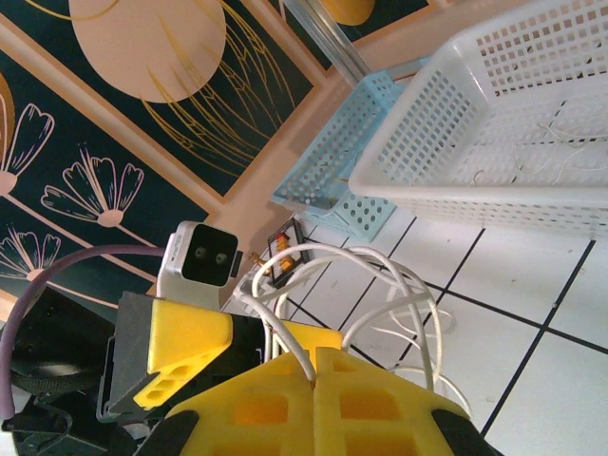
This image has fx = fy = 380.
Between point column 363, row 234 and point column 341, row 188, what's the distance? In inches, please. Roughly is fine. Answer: 7 in
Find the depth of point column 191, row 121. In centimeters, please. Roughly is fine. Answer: 70 cm
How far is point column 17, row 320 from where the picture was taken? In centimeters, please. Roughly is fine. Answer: 23 cm
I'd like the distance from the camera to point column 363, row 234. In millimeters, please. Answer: 502 mm
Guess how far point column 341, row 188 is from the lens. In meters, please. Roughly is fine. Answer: 0.65 m
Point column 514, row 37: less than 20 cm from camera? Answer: no
